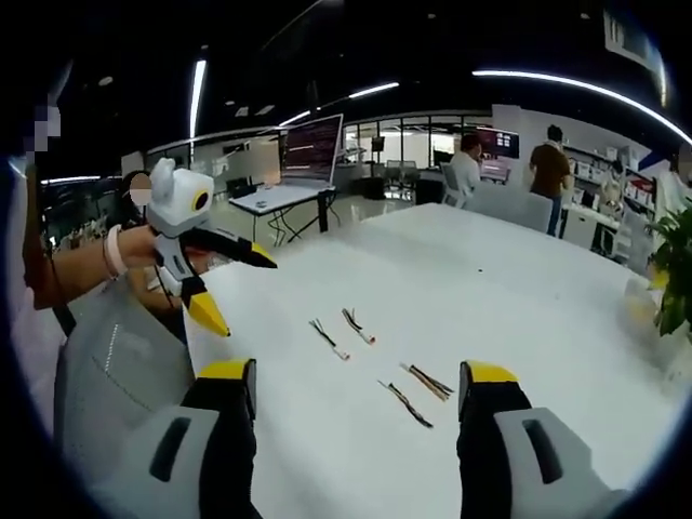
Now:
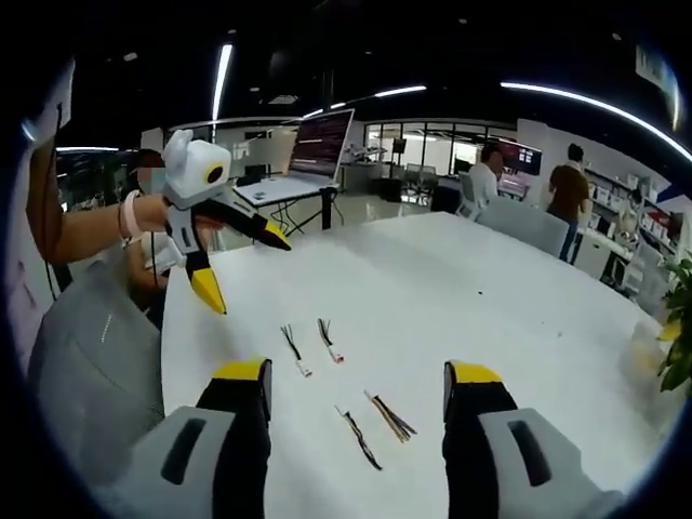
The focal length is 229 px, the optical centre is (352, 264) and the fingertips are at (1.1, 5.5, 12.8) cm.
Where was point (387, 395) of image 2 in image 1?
[421, 364]
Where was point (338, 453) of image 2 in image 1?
[391, 420]
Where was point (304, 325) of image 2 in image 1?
[330, 317]
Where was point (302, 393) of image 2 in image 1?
[343, 374]
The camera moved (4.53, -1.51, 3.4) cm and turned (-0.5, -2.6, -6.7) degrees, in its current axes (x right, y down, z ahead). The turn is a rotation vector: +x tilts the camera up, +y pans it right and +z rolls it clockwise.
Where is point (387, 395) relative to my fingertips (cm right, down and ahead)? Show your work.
In image 1: (421, 364)
Lens distortion: noticeable, but triangulation still works here
With the camera's turn undone = (421, 364) rotated by (0.5, 2.6, 6.7) degrees = (420, 371)
Disparity in x = 420 − 387 = 33 px
Pixels from centre = 420 − 352 = 68 px
Depth = (focal length × move right − pixels from centre × move ahead) ÷ disparity = (229 × 4.53 − 68 × 3.4) ÷ 33 = (1037.37 − 231.2) ÷ 33 = 806.17 ÷ 33 = 24.4 cm
Right of the camera ≈ 4.3 cm
Down from the camera ≈ 15.9 cm
From the fingertips = (right, down, depth) − fingertips = (4.3, 15.9, 24.4) − (1.1, 5.5, 12.8) = (3.2, 10.4, 11.6) cm
Between the fingers? no
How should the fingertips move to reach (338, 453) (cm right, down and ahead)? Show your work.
In image 1: (391, 420)
Lens distortion: too large to triangulate
Estimated depth ≈ 16.9 cm
Right of the camera ≈ -1.4 cm
Down from the camera ≈ 18.8 cm
From the fingertips = (right, down, depth) − fingertips = (-1.4, 18.8, 16.9) − (1.1, 5.5, 12.8) = (-2.5, 13.3, 4.1) cm
Between the fingers? no
